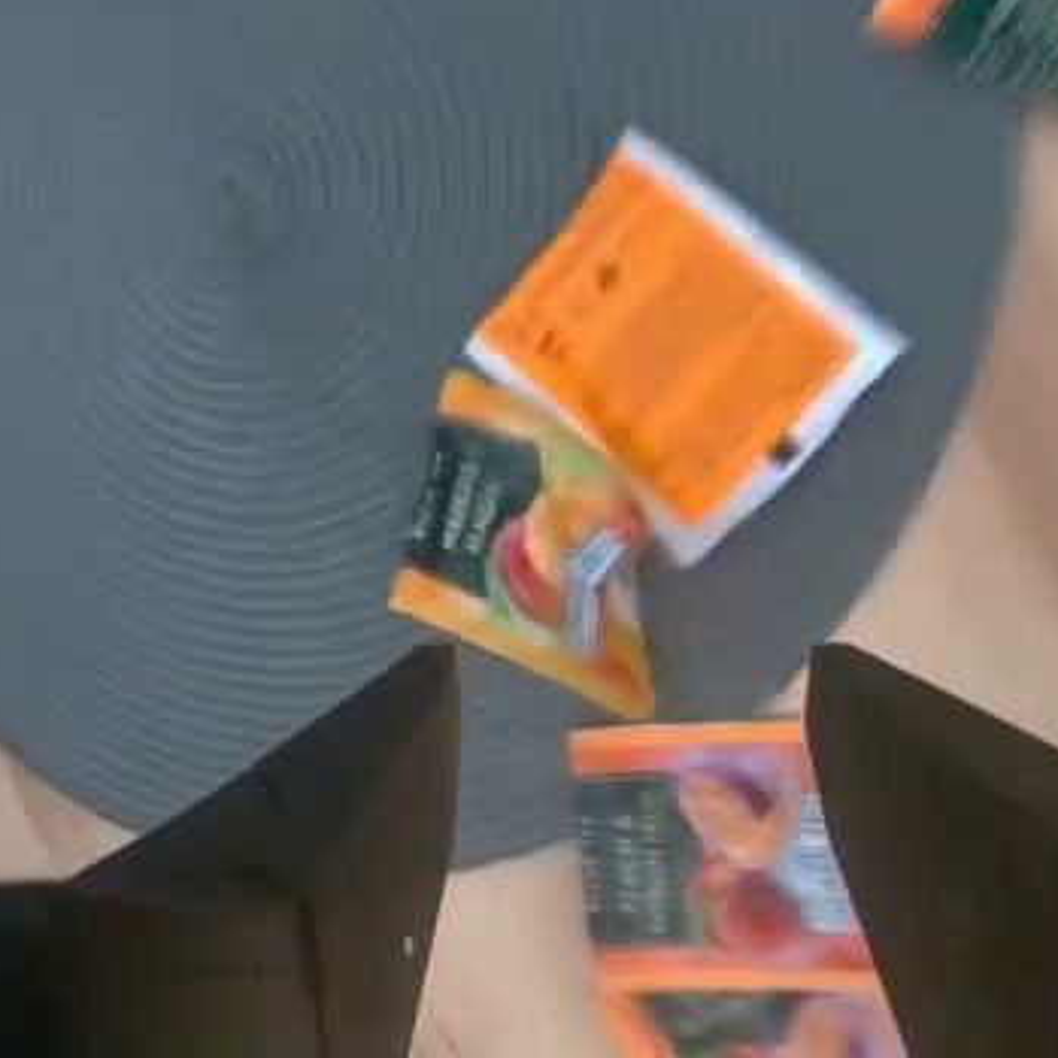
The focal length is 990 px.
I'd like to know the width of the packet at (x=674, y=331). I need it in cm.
I'd say 8 centimetres.

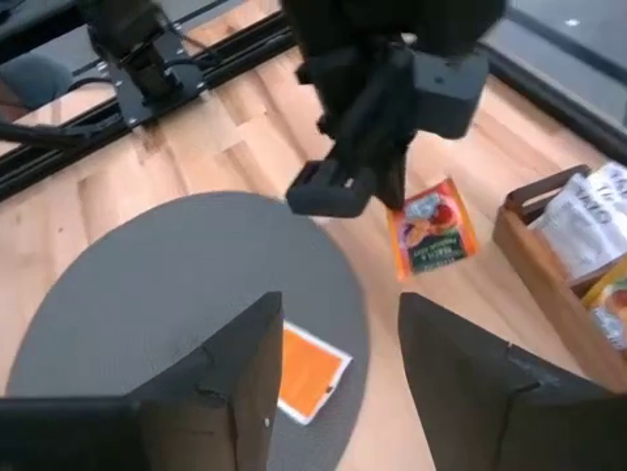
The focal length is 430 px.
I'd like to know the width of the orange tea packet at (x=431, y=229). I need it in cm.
I'd say 7 centimetres.

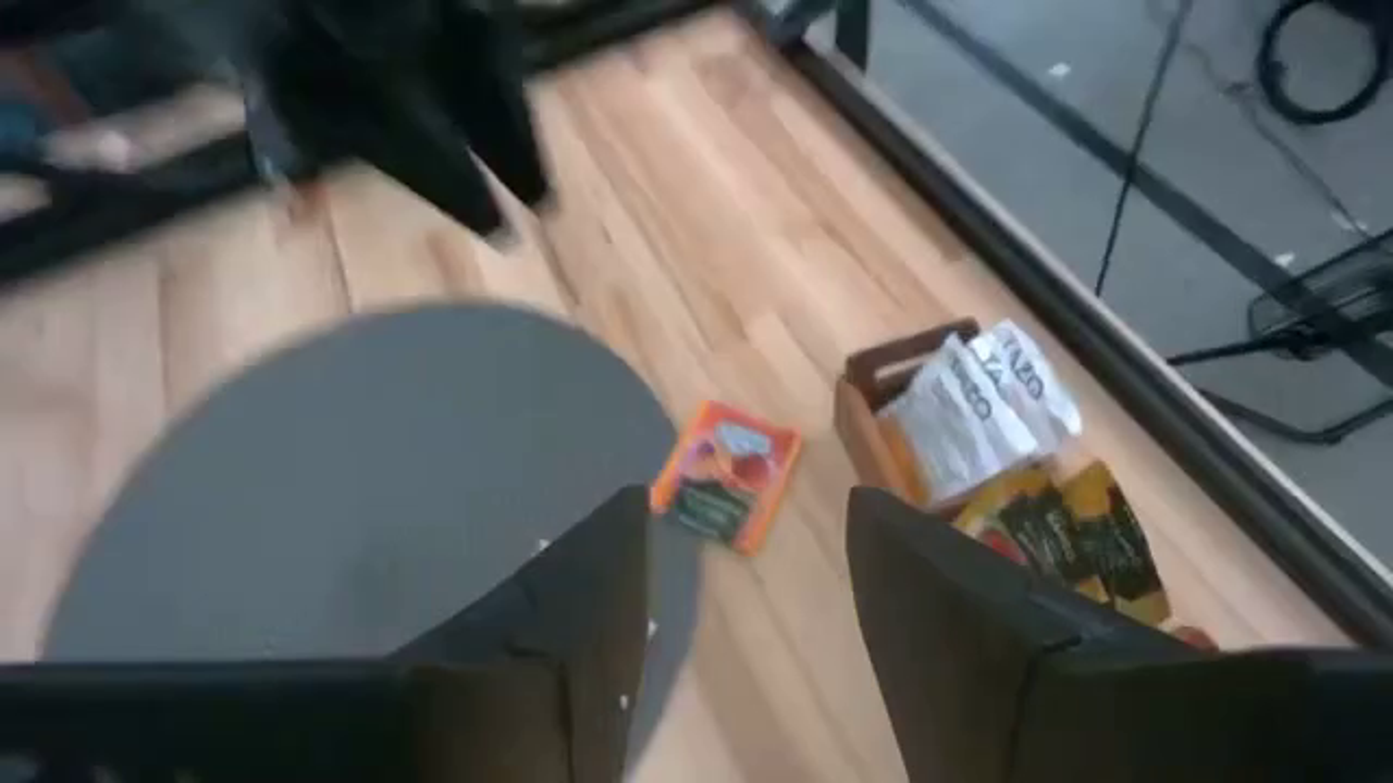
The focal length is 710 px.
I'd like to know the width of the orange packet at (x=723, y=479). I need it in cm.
I'd say 7 centimetres.

